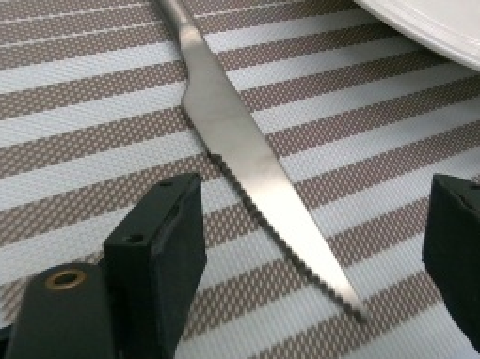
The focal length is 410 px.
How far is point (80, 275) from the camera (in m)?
0.071
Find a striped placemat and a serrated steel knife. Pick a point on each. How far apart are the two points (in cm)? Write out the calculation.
Striped placemat: pixel (61, 126), depth ~ 13.6 cm
Serrated steel knife: pixel (258, 173), depth ~ 13.9 cm
Gap in the image plane ~ 6.8 cm
Depth gap = 13.9 - 13.6 = 0.3 cm
Straight-line distance = sqrt(gap in the image plane**2 + depth gap**2) = sqrt(6.8**2 + 0.3**2) = 6.8 cm
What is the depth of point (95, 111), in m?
0.141
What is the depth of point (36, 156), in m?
0.129
